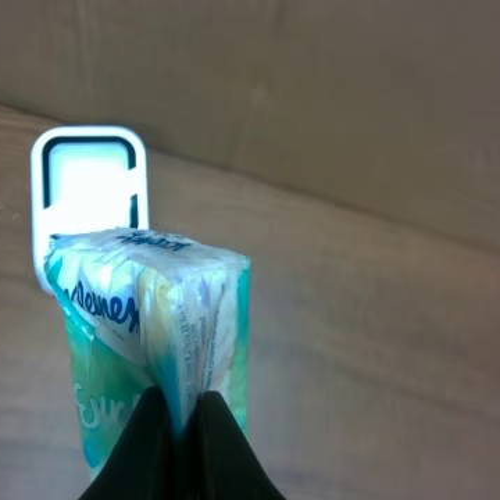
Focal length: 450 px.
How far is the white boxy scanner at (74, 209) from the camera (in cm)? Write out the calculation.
Actual size ≈ 8.9 cm
Edges: (30, 211), (148, 206)
Size in pixels = √((148 − 30)² + (211 − 206)²) = 118 px
Depth = focal length × actual size ÷ size in pixels = 450 × 8.9 ÷ 118 = 33.9 cm
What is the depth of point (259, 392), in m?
0.380
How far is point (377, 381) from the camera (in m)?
0.395
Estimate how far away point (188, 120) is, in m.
0.408
